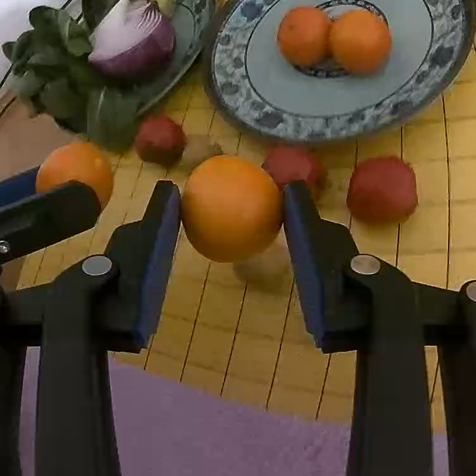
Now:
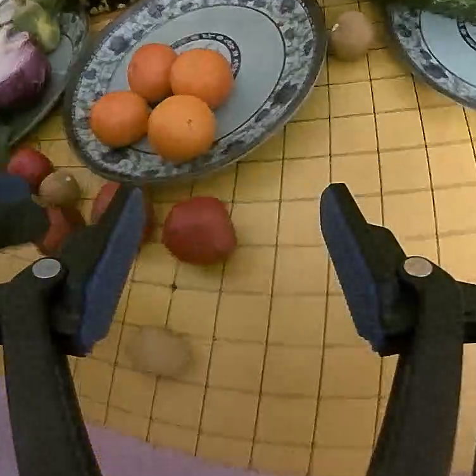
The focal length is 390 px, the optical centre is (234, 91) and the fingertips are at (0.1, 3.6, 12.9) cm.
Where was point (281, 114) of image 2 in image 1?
[443, 75]
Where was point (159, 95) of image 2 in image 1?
[316, 58]
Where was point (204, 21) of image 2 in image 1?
out of view
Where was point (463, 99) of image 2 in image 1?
out of view
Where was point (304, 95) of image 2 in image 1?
[464, 57]
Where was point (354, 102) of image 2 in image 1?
out of view
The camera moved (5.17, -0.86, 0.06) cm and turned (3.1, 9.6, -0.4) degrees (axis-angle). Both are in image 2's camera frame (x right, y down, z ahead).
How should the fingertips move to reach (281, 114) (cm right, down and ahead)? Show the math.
In image 1: (443, 75)
Lens distortion: too large to triangulate
Estimated depth ~ 19.0 cm
Right of the camera = (x - centre x) * depth / focal length = (281 - 234) * 19.0 / 390 = 2.3 cm
Down from the camera = (y - centre y) * depth / focal length = (114 - 91) * 19.0 / 390 = 1.1 cm
Offset = (right, down, depth) - fingertips = (2.3, 1.1, 19.0) - (0.1, 3.6, 12.9) = (2.2, -2.5, 6.1) cm
Would the fingertips close on that exact spot? no
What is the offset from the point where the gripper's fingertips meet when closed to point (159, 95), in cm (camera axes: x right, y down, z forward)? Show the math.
In image 1: (316, 58)
Lens distortion: small
Corrected for the turn = (316, 58) rotated by (-3.1, -9.6, 0.4) degrees = (249, 80)
Parallax in x = 249 - 159 = 90 px
Pixels from centre = 249 - 234 = 15 px
Depth = (focal length * move right - pixels from centre * move ahead) / parallax = (390 * 5.17 - 15 * 0.06) / 90 = (2016.3 - 0.9) / 90 = 2015.4 / 90 = 22.4 cm
Right of the camera = (x - centre x) * depth / focal length = (159 - 234) * 22.4 / 390 = -4.3 cm
Down from the camera = (y - centre y) * depth / focal length = (95 - 91) * 22.4 / 390 = 0.2 cm
Offset = (right, down, depth) - fingertips = (-4.3, 0.2, 22.4) - (0.1, 3.6, 12.9) = (-4.4, -3.4, 9.5) cm
Would the fingertips close on that exact spot? no
